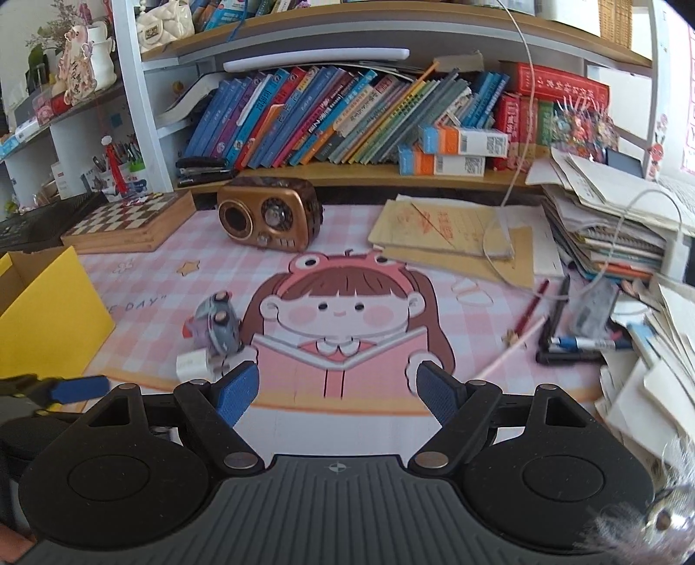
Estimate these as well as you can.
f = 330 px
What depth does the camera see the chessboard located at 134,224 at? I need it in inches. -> 18.0 in
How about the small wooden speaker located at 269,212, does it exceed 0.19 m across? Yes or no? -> no
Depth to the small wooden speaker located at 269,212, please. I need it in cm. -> 38.2 cm
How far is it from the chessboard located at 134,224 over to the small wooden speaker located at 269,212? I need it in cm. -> 26.3 cm
